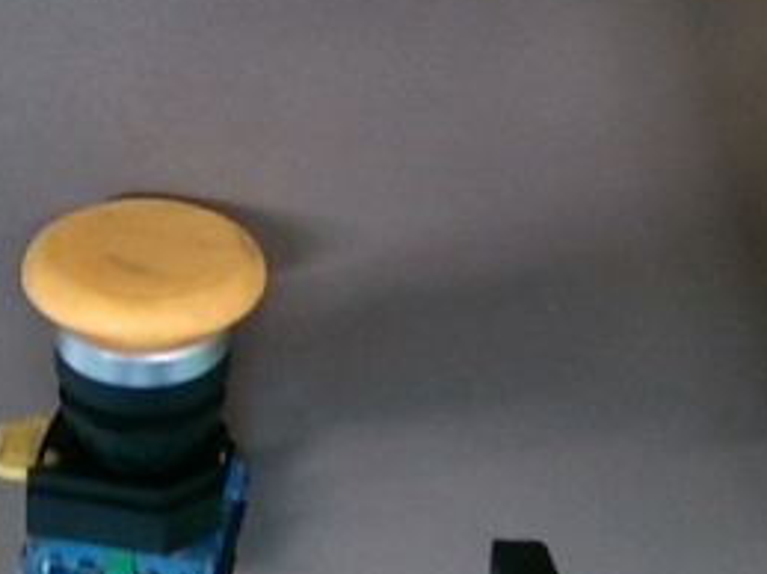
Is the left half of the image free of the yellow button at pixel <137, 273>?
no
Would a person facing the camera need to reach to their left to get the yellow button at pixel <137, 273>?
no
